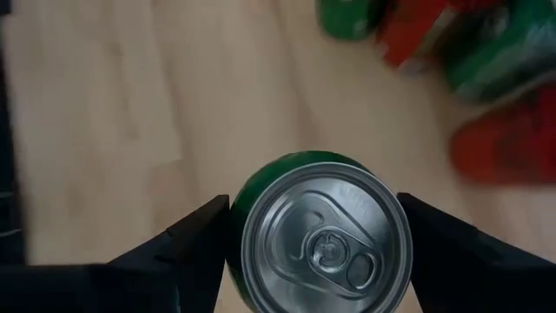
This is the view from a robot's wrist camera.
1. The arm nudges the red can @ (502, 151) directly toward the green can @ (348, 16). In which image direction does the red can @ (502, 151) move, right or left?
Left
2. To keep clear of the red can @ (502, 151), which way should the gripper head, right or left, from the camera's view?
Left
